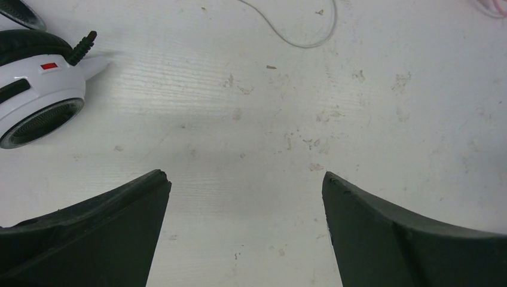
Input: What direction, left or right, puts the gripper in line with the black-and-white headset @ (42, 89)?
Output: left
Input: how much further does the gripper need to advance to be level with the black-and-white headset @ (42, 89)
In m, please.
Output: 0.061 metres
